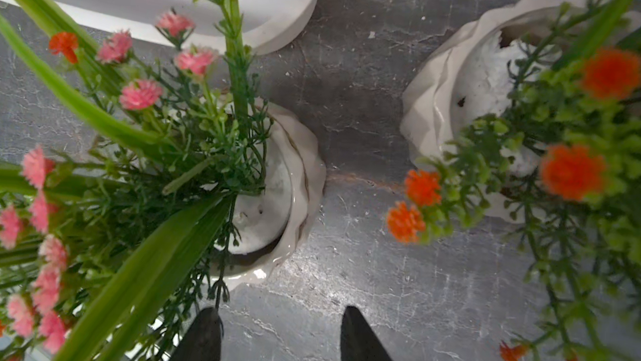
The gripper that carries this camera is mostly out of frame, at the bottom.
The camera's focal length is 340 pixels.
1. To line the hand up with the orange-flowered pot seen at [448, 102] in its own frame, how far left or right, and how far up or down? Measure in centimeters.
Right 6.6 cm / up 4.2 cm.
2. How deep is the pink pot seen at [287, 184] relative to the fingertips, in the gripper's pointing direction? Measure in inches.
Around 2.7 in.
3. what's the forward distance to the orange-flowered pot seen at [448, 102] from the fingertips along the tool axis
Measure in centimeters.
Around 6.6 cm.
